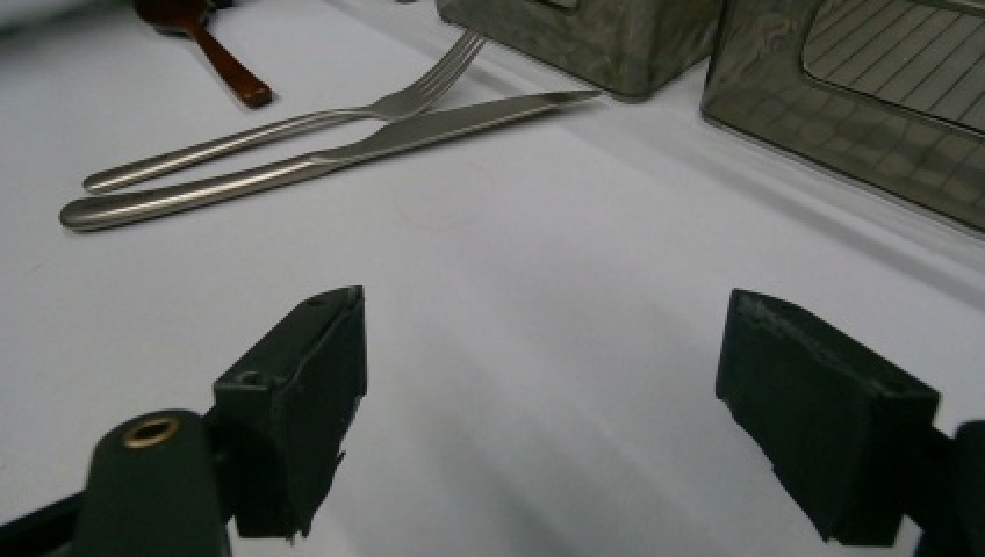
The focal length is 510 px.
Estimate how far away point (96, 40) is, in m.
0.334
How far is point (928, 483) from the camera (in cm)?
6.0
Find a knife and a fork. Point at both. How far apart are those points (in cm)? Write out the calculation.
Knife: at (103, 212), depth ≈ 20.4 cm
Fork: at (405, 103), depth ≈ 23.9 cm
Offset across the image ≈ 13.0 cm
Depth offset = 23.9 - 20.4 = 3.5 cm
Straight-line distance = √(offset across the image² + depth offset²) = √(13.0² + 3.5²) = 13.5 cm
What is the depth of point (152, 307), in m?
0.177
